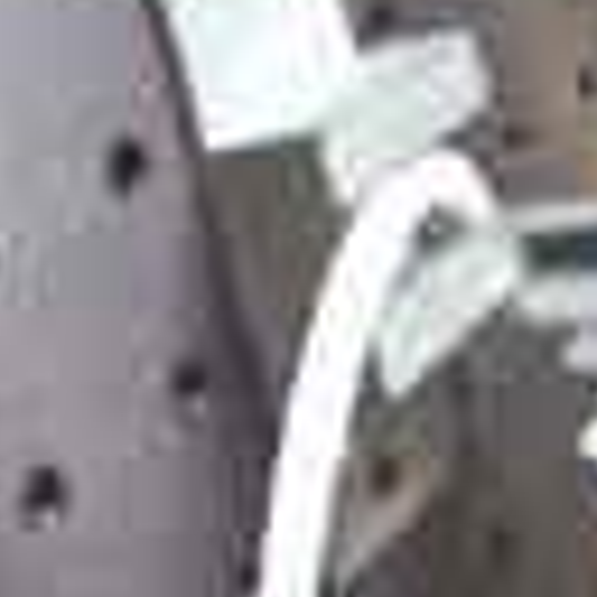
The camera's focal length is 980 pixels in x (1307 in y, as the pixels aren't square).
### How far from the camera would you say the spot at pixel (23, 368) is in m?
0.121m.

### How far from the camera would you say the spot at pixel (415, 592) is in m?
0.161m.

### How far from the camera would you say the spot at pixel (396, 163) is in m?
0.123m.

### How far from the camera would you say the spot at pixel (209, 312) is in m?
0.137m.

### How far from the camera would you say the spot at pixel (153, 32) is in m?
0.131m.

### How far from the camera would you say the spot at pixel (172, 247) is in m?
0.133m.

